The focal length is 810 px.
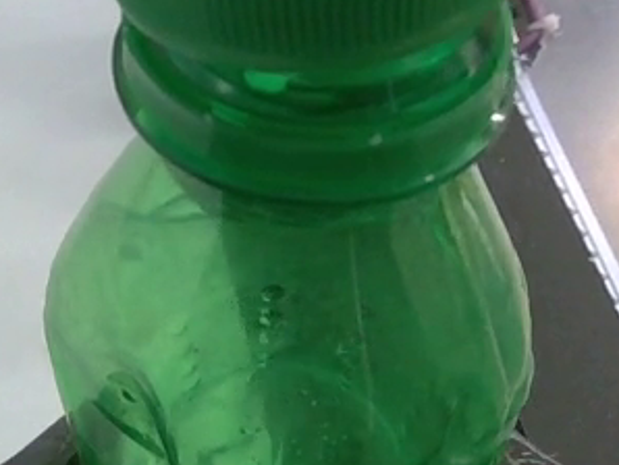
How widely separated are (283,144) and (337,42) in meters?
0.012

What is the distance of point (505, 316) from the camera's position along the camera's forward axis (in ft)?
0.318

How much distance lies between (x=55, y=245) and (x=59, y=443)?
22.7cm

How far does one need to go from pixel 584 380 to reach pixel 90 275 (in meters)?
0.260

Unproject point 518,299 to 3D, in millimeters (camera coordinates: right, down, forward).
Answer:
(26, 8, 101)

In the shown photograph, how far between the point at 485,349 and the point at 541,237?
26.6 cm

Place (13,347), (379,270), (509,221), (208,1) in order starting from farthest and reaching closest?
(509,221) > (13,347) > (379,270) > (208,1)

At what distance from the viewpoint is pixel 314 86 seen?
0.231ft

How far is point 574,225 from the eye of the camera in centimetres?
35.3

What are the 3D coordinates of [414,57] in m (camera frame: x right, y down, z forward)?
(0.009, -0.015, 0.071)

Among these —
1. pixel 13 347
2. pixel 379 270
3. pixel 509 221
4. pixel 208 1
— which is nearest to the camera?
pixel 208 1

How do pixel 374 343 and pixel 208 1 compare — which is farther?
pixel 374 343

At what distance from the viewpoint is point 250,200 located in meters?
0.078

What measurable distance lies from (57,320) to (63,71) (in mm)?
309

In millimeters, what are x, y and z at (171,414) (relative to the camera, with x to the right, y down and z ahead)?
(-15, 20, 88)

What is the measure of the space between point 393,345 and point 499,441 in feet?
0.083

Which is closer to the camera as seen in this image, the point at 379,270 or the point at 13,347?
the point at 379,270

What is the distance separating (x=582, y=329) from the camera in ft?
1.065

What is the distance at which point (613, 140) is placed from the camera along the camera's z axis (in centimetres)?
38.5

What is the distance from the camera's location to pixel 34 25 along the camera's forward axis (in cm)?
40.0

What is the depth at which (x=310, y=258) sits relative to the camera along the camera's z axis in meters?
0.082

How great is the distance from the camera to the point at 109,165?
0.356 meters
